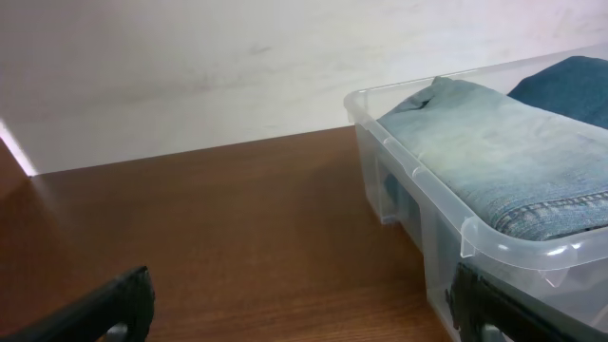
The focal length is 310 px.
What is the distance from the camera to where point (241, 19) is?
1.704 ft

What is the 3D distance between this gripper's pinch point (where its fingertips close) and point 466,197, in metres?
0.143

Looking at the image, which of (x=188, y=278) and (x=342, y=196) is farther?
(x=342, y=196)

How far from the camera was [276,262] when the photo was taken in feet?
1.102

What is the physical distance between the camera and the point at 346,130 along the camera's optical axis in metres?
0.607

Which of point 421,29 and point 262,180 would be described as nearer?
point 262,180

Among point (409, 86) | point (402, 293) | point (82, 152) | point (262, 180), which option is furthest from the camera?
point (82, 152)

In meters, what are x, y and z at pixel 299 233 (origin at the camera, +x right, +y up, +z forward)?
(-0.007, -0.073, 0.371)

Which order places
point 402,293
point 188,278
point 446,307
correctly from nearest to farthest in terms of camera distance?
point 446,307
point 402,293
point 188,278

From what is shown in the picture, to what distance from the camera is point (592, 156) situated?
0.207m

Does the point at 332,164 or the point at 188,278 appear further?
the point at 332,164

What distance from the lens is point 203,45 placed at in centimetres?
53.6

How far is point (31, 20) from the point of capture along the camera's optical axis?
1.660 feet

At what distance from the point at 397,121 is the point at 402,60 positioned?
0.313 meters

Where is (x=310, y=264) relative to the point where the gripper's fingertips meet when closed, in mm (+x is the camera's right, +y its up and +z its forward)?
(6, -65, 233)

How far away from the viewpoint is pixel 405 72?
578 millimetres

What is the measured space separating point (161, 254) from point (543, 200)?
1.249ft

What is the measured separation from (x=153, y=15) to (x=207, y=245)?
399mm

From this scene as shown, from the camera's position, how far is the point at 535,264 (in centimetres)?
13.7

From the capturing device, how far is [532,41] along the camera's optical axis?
0.562 metres

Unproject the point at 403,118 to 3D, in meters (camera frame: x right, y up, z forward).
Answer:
(0.100, 0.055, 0.313)

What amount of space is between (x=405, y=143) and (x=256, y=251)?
8.05 inches

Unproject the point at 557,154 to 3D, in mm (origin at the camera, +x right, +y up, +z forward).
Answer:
(182, 13, 220)

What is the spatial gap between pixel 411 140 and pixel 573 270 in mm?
148

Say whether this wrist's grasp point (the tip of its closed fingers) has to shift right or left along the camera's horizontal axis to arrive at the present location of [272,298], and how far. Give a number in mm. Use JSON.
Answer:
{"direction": "left", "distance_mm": 31}

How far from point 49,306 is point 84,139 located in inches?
15.21

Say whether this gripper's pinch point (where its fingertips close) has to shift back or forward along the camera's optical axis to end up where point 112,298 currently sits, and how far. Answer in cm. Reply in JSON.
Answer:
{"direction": "back", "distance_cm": 2.0}
